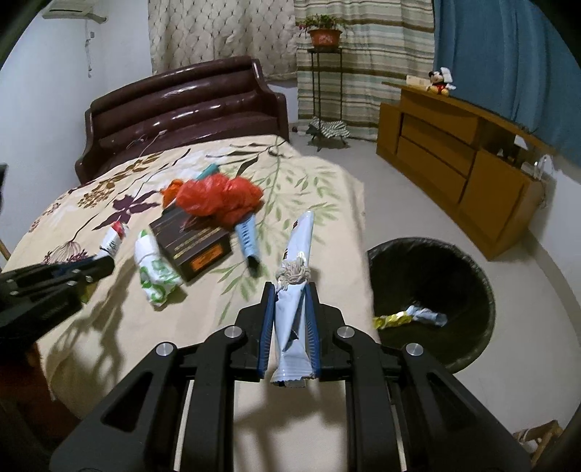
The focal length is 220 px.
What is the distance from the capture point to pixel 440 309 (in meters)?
0.348

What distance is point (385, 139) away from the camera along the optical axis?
160.0cm

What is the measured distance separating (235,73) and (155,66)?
943 millimetres

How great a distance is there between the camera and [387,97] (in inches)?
65.76

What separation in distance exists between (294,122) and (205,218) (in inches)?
96.38

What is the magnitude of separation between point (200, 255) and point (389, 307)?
35.4 centimetres

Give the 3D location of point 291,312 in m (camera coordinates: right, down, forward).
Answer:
(0.000, 0.036, 0.101)

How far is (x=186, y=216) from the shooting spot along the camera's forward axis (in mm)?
220

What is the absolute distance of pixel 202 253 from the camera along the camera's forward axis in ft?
0.602

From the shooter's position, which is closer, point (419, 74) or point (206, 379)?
point (206, 379)

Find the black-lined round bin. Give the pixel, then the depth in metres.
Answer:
[468,261], 0.289 metres

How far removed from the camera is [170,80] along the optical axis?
1.551 meters

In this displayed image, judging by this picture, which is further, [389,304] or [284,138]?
[284,138]

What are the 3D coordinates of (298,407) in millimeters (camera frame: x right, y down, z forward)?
(5, 103, 104)

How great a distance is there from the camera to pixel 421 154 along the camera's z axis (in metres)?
1.237

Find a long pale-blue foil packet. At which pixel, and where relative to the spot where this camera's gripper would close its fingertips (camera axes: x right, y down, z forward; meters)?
(296,276), offset (0.002, -0.014, -0.012)

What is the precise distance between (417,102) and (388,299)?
1.329 meters

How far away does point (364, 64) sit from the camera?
156.9cm

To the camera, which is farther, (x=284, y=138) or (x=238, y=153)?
(x=284, y=138)
